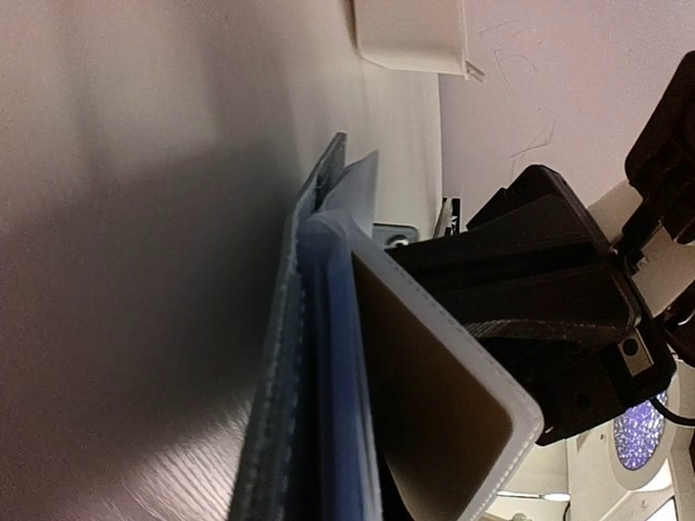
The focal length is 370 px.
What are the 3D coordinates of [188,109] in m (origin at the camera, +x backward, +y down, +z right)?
(-0.085, -0.037, -0.038)

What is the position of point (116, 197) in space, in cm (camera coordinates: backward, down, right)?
(-6.8, -1.2, -4.7)

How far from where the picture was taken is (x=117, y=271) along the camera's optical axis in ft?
0.229

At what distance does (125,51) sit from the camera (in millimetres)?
63

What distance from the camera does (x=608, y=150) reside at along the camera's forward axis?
22.38 inches

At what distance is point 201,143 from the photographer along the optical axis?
9.1cm

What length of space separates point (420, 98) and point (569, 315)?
39.2cm

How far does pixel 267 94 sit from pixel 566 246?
0.357 ft

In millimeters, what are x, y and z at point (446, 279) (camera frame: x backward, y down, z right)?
(-99, 7, 30)

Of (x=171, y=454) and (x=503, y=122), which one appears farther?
(x=503, y=122)

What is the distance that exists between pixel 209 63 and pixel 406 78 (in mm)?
293

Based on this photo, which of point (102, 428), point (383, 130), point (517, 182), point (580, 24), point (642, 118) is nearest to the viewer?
point (102, 428)

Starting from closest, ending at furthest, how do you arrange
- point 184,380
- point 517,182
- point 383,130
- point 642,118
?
point 184,380 < point 517,182 < point 383,130 < point 642,118

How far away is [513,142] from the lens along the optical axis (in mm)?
639

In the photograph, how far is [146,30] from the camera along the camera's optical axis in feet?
0.221

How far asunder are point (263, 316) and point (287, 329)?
64 mm

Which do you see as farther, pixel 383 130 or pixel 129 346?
pixel 383 130

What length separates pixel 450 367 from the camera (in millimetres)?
61

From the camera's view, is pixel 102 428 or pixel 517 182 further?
pixel 517 182

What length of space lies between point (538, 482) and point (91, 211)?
233.92 inches

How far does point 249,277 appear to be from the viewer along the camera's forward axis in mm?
118

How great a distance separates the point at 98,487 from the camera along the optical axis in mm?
60
